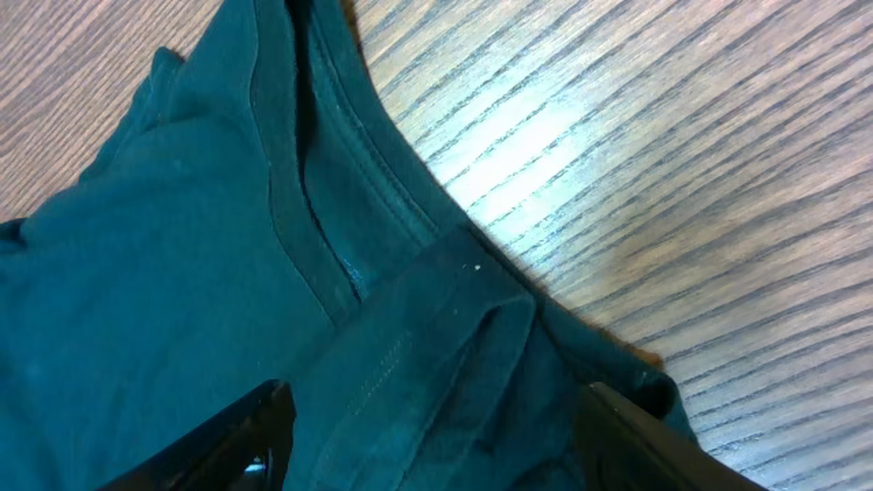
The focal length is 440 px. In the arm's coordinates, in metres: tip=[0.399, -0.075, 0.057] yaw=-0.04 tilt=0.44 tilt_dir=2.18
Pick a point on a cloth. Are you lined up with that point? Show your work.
Cloth: pixel (255, 251)
Going straight down, the gripper lands at: (482, 331)
Gap right in the image ≈ -0.094 m
Gap up in the image ≈ 0.024 m
Image right, in the arm's axes = (cos(yaw), sin(yaw)) = (cos(-0.04), sin(-0.04)) = (0.999, -0.040)
Image up, in the arm's axes = (-sin(yaw), cos(yaw)) = (0.040, 0.999)
Move = gap right × image right + gap up × image up = -0.094 × (0.999, -0.040) + 0.024 × (0.040, 0.999) = (-0.093, 0.028) m
Target = tip + move = (0.399, -0.075) + (-0.093, 0.028) = (0.306, -0.047) m
Length of the move = √((-0.093)² + 0.028²) = 0.097 m
Lined up (within 0.02 m)? 0.097 ≥ 0.02, so no
